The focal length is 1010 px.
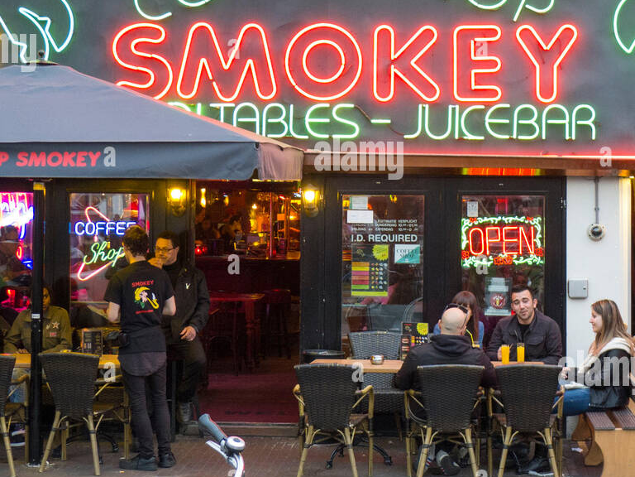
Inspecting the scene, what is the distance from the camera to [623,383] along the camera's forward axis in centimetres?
851

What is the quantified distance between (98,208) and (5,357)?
2532 millimetres

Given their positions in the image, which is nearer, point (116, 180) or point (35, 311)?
point (35, 311)

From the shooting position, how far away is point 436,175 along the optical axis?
10.2m

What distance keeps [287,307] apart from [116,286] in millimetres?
6396

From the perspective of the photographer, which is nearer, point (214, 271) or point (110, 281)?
point (110, 281)

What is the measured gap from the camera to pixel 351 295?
10364 mm

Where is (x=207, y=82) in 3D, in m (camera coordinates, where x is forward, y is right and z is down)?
(10.45, -1.13, -1.61)

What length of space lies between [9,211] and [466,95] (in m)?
4.97

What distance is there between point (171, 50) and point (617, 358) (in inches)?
213

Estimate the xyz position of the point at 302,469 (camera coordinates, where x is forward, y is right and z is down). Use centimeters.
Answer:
(840, -12, 189)

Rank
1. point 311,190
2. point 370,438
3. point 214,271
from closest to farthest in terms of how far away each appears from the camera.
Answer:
point 370,438, point 311,190, point 214,271

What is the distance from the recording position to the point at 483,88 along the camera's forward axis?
1018 centimetres

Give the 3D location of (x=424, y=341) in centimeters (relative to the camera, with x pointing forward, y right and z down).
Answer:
(945, 100, 96)

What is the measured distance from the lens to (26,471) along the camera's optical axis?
29.1ft

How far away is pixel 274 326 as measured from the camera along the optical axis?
14.7 meters

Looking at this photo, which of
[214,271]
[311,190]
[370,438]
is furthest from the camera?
[214,271]

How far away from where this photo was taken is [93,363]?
859cm

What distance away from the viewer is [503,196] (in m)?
10.2

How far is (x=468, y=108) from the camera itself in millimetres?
10204

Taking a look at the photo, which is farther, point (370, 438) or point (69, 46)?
point (69, 46)

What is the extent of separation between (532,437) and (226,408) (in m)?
3.78

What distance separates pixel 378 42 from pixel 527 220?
2371 millimetres
